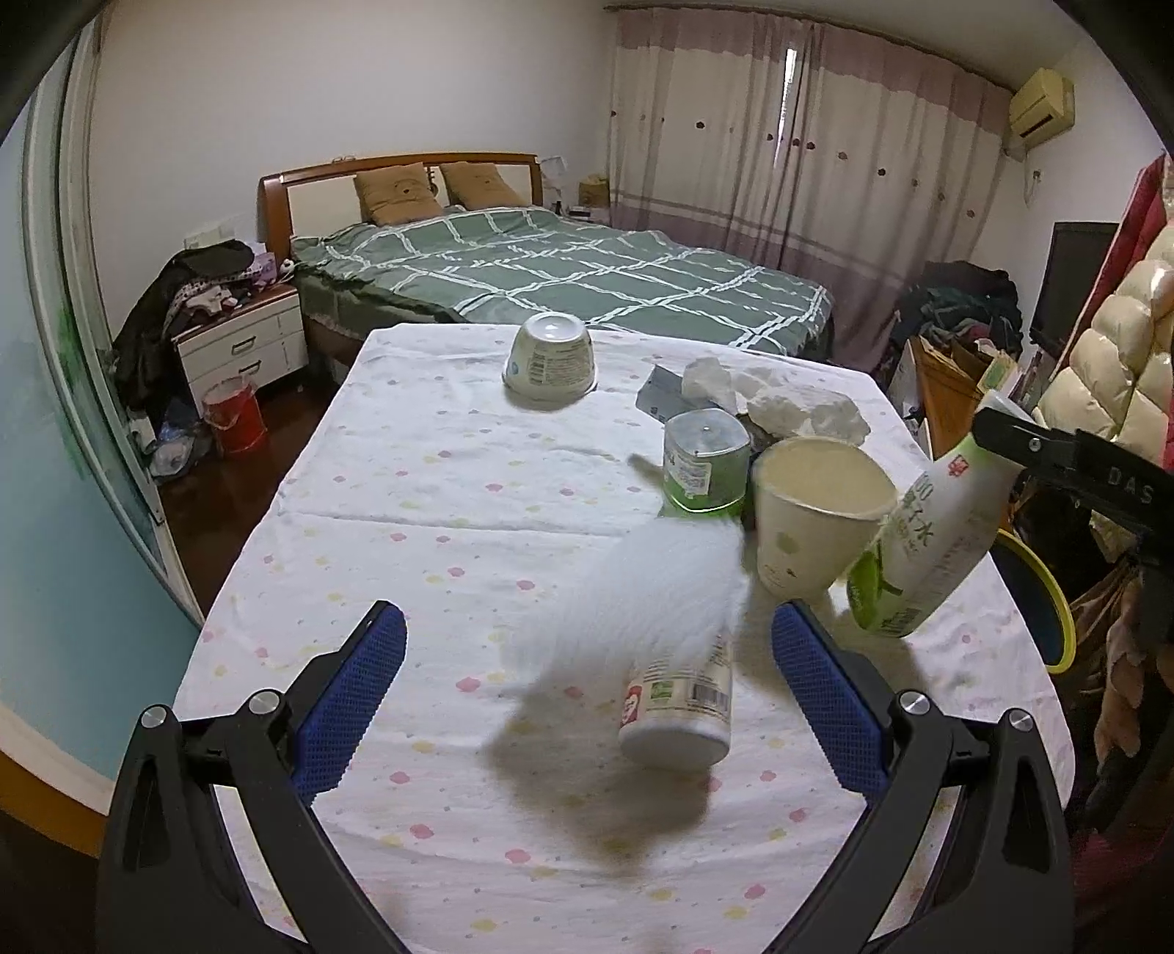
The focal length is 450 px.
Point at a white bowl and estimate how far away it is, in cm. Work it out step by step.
Pixel: (552, 356)
Edge pixels: (509, 357), (593, 357)
Apparent size = 593 - 509 = 84 px
Actual size ≈ 7.9 cm
Distance from the camera = focal length · actual size / apparent size = 450 · 7.9 / 84 = 42.3 cm
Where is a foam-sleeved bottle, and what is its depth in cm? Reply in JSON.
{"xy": [943, 525], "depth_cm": 17.2}
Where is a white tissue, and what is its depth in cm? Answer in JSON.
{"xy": [670, 588], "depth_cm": 25.8}
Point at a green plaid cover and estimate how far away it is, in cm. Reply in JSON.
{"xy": [495, 266], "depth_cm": 148.3}
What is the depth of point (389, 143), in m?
1.782
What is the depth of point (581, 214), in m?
3.136
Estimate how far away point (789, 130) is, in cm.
209.9
